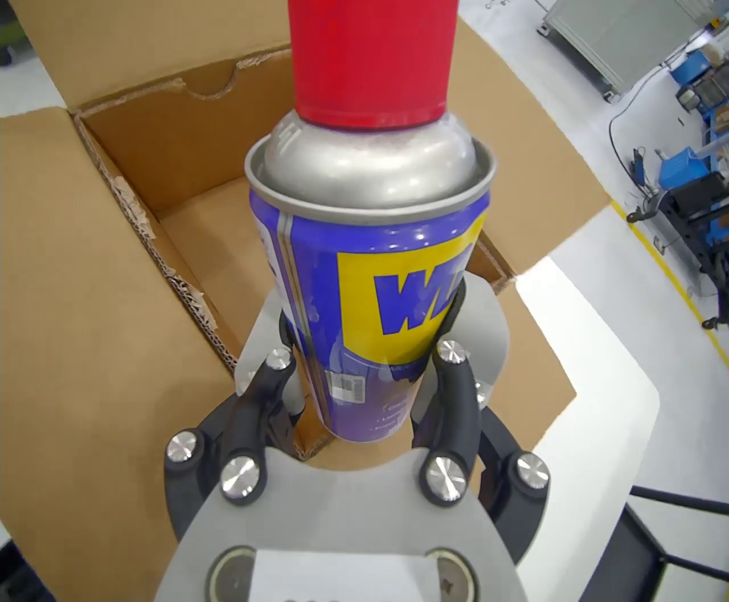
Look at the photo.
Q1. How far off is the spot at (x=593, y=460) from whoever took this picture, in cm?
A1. Approx. 40.3 centimeters.

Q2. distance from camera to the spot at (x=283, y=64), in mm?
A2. Approx. 266 millimeters.

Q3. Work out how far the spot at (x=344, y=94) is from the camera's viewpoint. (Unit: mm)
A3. Approx. 62 millimeters.

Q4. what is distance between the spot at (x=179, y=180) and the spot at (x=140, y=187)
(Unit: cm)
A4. Approx. 4.2 centimeters.

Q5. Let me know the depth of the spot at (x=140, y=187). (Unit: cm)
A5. Approx. 28.2 centimeters.

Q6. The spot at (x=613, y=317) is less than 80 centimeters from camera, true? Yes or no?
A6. No.

